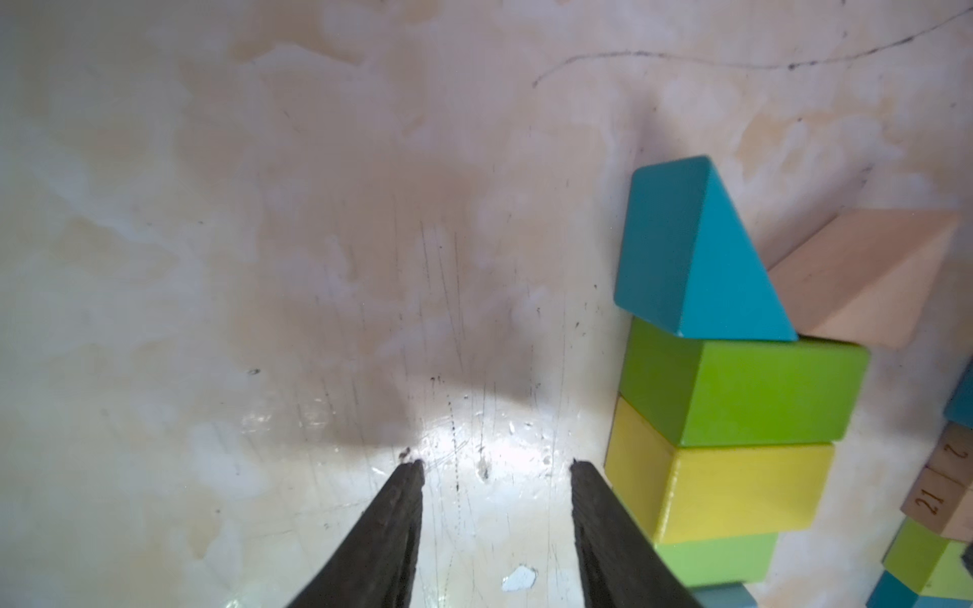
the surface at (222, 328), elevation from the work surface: 0.000m
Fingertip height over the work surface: 0.018m
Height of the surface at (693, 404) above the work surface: 0.029m
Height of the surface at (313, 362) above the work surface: 0.000m
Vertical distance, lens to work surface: 0.098m
